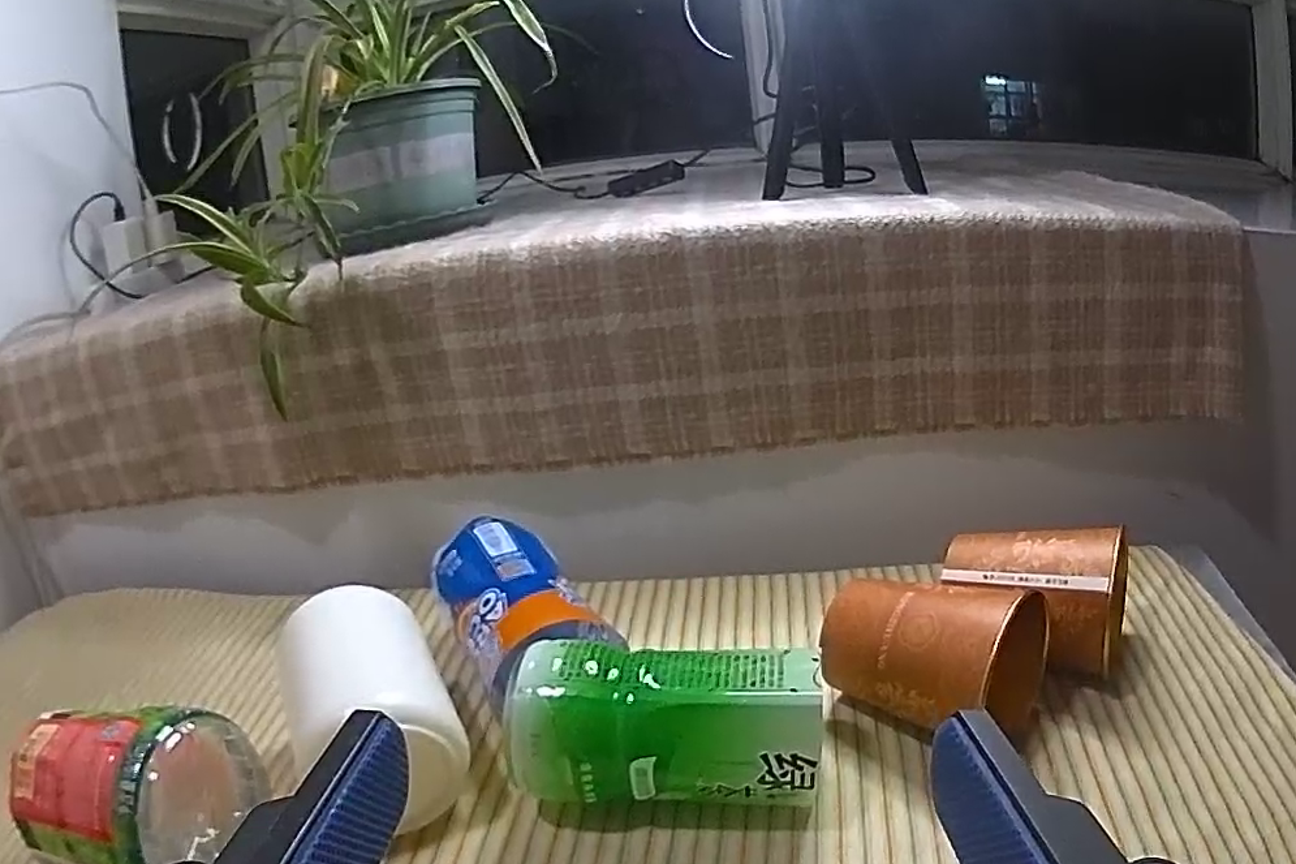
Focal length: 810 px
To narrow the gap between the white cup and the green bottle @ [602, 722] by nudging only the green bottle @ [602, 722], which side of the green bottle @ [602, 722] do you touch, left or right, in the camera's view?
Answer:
Right
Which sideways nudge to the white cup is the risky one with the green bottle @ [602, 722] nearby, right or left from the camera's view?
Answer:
Right
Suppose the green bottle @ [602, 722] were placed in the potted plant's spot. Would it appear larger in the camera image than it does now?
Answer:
No
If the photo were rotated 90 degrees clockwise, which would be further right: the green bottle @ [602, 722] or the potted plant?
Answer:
The potted plant
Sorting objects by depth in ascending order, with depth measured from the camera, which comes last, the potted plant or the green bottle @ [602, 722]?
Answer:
The potted plant
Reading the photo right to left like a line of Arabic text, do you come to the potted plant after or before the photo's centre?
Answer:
After
